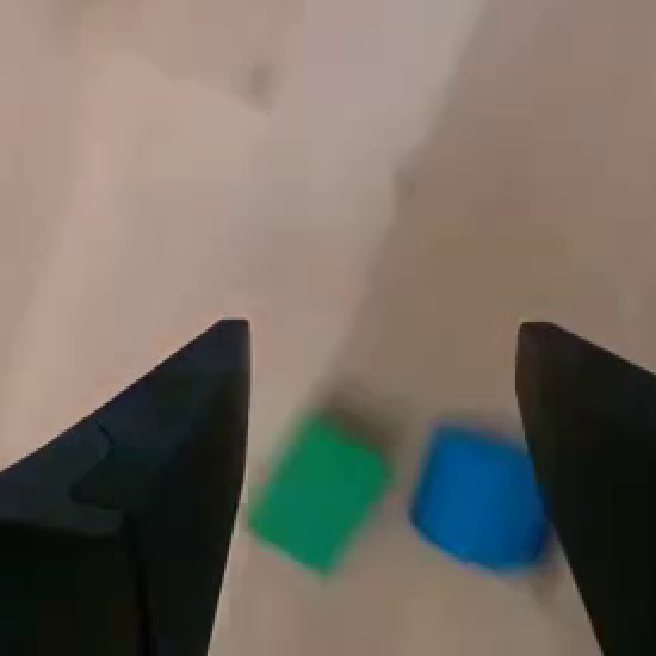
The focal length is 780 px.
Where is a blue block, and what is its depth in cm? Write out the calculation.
Position in the image: (480, 497)
Edge pixels: (471, 564), (502, 434)
Apparent size = √((502 - 471)² + (564 - 434)²) = 134 px
Physical size ≈ 3.6 cm
Depth = focal length × physical size / apparent size = 780 × 3.6 / 134 = 21.0 cm
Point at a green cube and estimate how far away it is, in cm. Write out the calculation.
Position in the image: (318, 490)
Edge pixels: (285, 550), (354, 439)
Apparent size = √((354 - 285)² + (550 - 439)²) = 131 px
Physical size ≈ 3.6 cm
Depth = focal length × physical size / apparent size = 780 × 3.6 / 131 = 21.4 cm
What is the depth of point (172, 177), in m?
0.23
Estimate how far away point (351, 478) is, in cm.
21.1
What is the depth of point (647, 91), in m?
0.21
